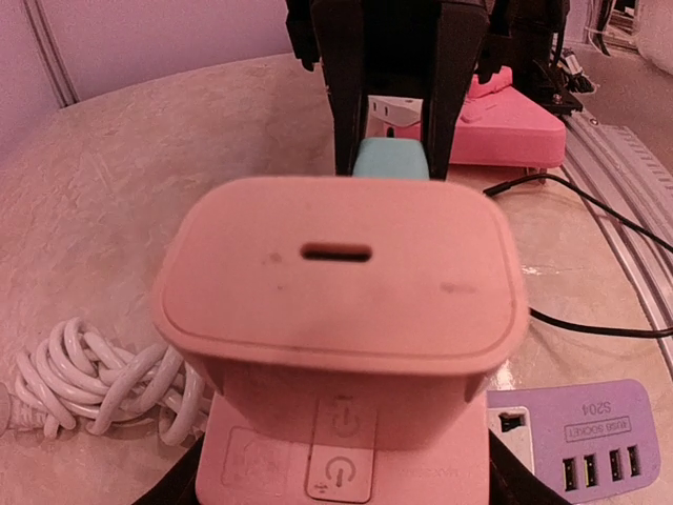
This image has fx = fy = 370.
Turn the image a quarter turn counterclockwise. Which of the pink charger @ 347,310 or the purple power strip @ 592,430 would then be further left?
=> the pink charger
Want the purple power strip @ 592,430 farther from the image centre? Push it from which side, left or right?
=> left
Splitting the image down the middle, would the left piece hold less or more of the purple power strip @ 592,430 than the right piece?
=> less
